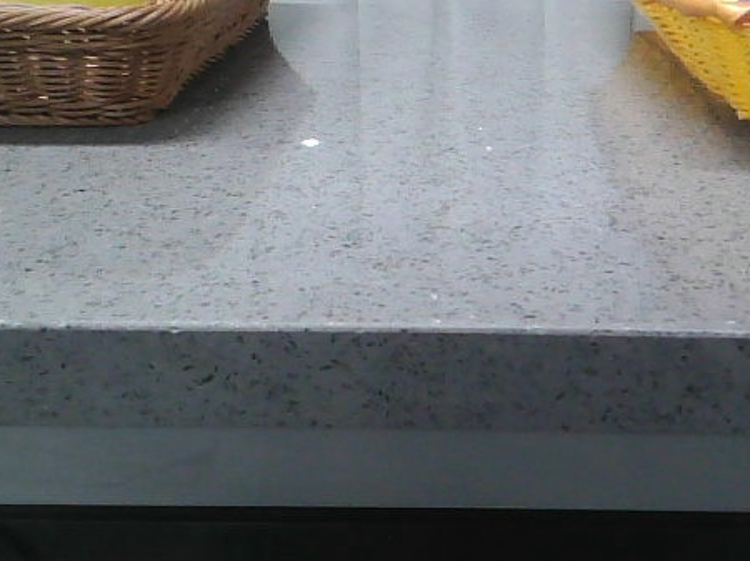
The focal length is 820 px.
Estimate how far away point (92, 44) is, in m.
0.368
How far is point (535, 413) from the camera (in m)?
0.261
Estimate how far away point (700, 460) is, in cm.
29.3
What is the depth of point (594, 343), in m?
0.251
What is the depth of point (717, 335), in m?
0.251
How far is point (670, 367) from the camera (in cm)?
25.3
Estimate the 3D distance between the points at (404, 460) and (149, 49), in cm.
22.1
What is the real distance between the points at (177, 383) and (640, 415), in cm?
14.8
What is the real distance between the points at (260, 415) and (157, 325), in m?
0.044
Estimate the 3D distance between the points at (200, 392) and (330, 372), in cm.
4.3
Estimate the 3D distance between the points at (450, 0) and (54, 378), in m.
0.668
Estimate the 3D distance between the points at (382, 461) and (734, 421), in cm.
12.2
